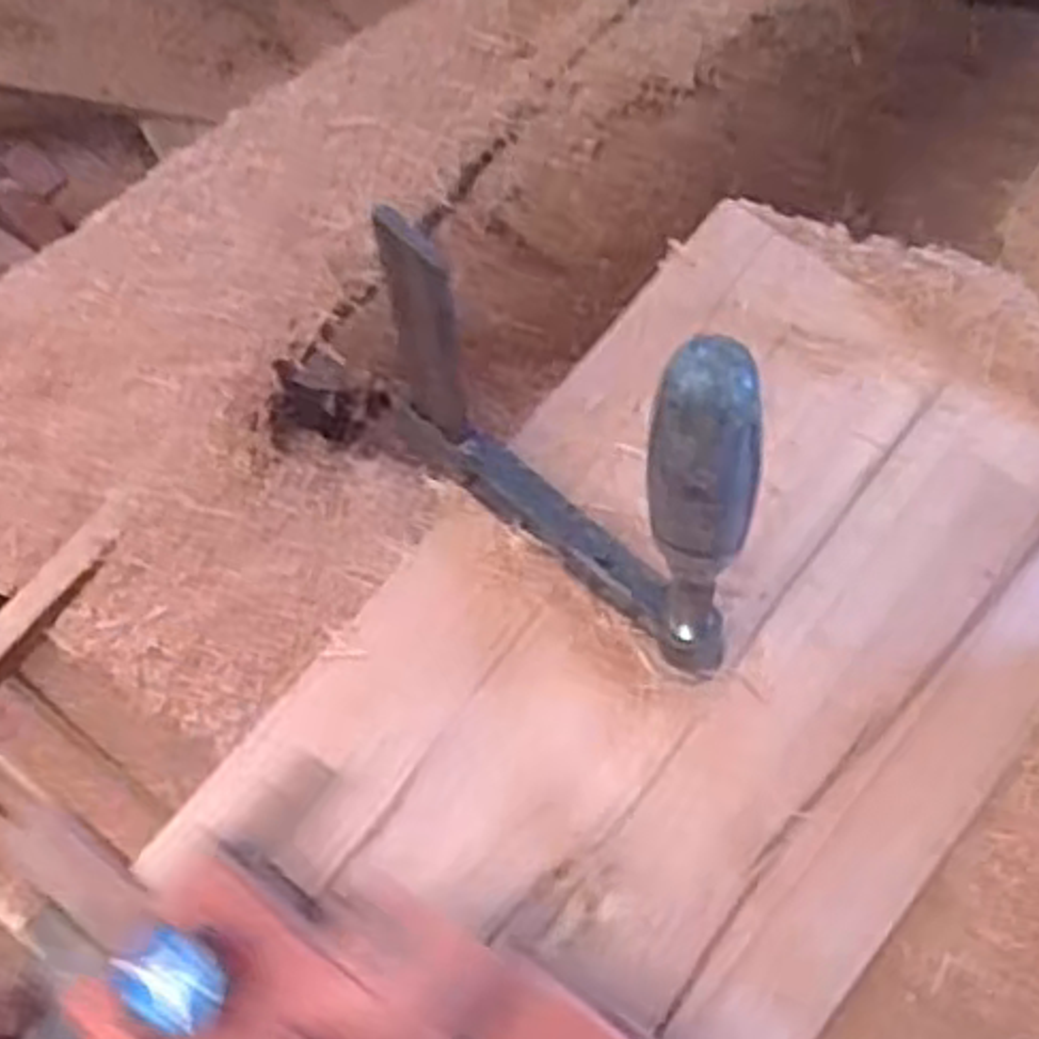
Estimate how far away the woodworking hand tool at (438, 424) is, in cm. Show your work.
Opposite edges: (377, 205), (712, 672)
Real span across the line of sight ≈ 19.7 cm
Span in pixels = √((712 − 377)² + (672 − 205)²) = 575 px
Focal length ≈ 1270 px
Depth = focal length × real span ÷ span in pixels = 1270 × 19.7 ÷ 575 = 43.5 cm
